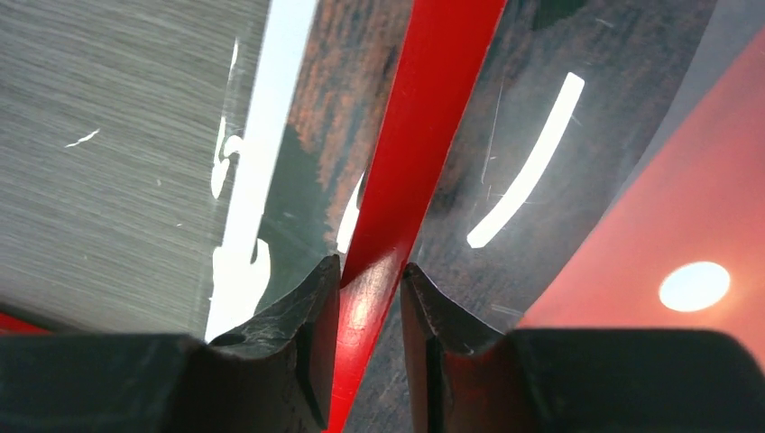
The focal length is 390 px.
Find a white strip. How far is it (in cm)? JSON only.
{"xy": [493, 223], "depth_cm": 16.9}
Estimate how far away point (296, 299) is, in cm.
10.2
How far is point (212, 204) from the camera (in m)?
0.196
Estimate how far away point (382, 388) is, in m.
0.234
